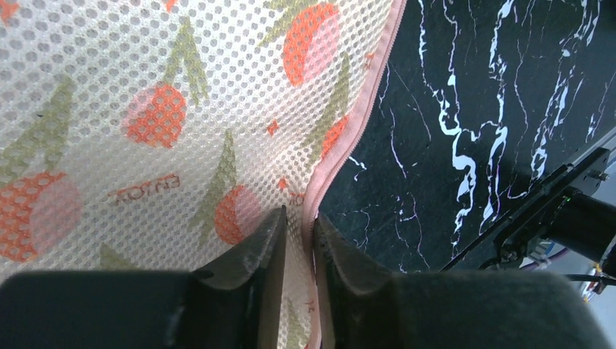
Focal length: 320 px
Camera-to-point (199,182) range?
=> 0.121 meters
Camera-to-point (614,151) range?
=> 0.390 meters
Camera-to-point (19,178) range?
=> 0.092 meters
Camera-to-point (173,173) range?
=> 0.115 meters
Camera-to-point (61,234) range?
=> 0.103 meters
Camera-to-point (569,48) range?
=> 0.250 meters
What's the depth to point (492,71)?
=> 0.213 meters
Taking depth into account, what's the distance between point (614,151) and point (569,48)?
=> 0.236 meters
